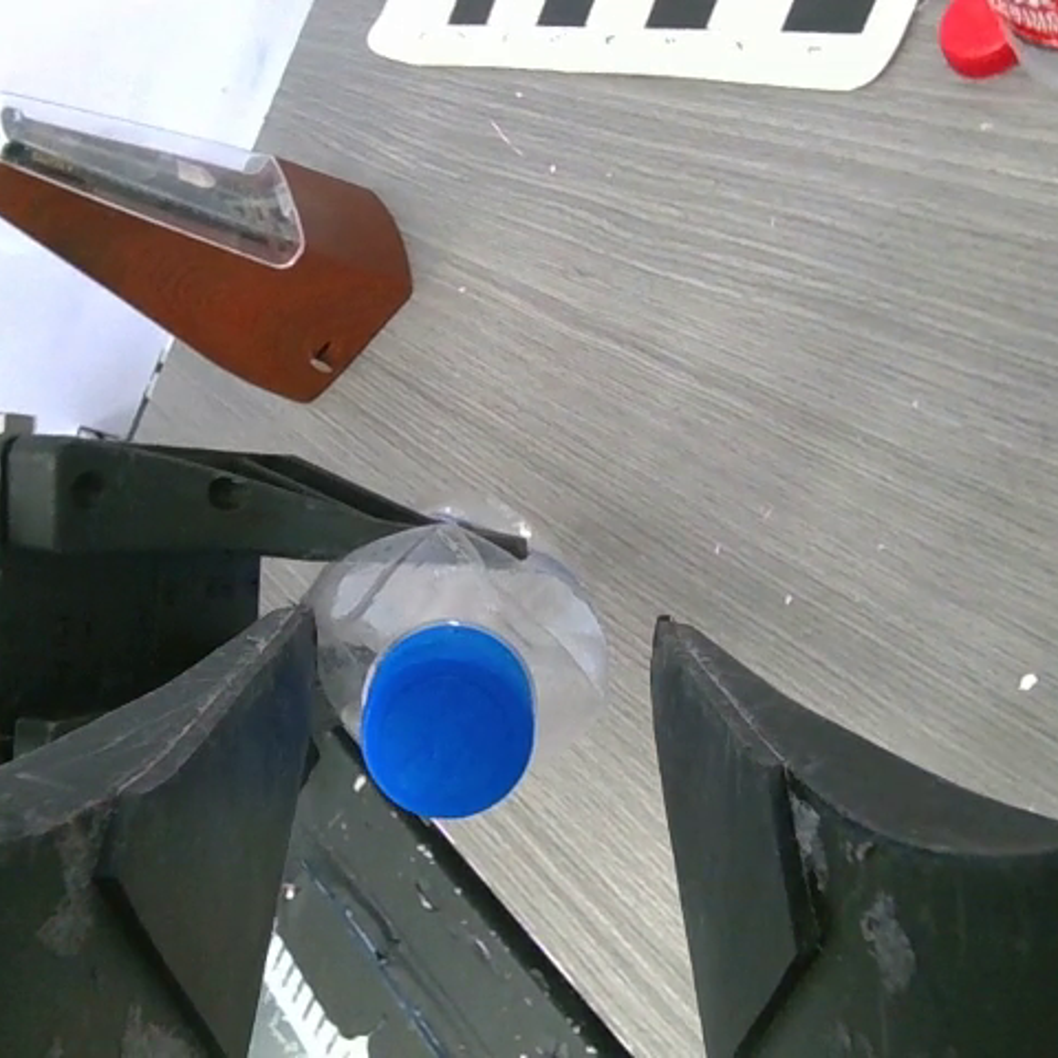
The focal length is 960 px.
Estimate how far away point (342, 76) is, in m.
0.587
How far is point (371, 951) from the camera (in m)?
0.442
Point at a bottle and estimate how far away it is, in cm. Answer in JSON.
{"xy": [461, 649], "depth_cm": 16.4}
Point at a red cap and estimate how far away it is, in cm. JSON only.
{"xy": [975, 42], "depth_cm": 31.0}
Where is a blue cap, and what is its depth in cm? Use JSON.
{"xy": [448, 710], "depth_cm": 16.1}
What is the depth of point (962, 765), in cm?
28.8
